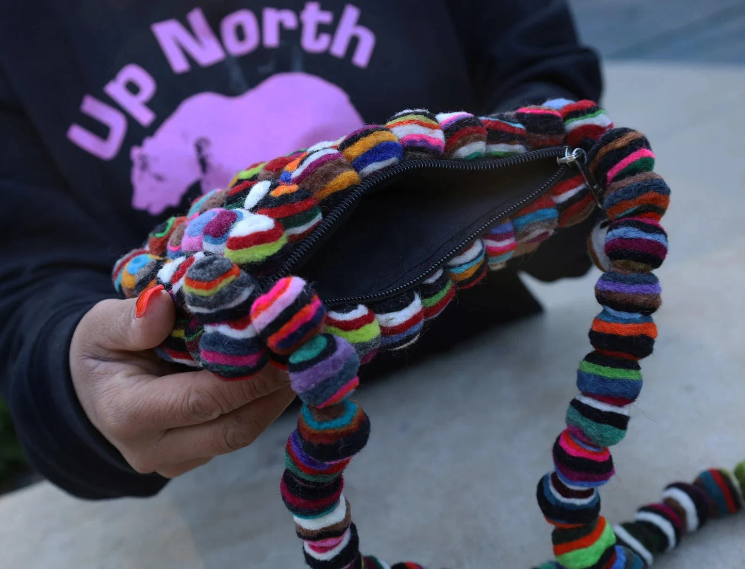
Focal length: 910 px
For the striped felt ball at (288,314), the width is 24 mm.
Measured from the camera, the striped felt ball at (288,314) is 296 mm away.
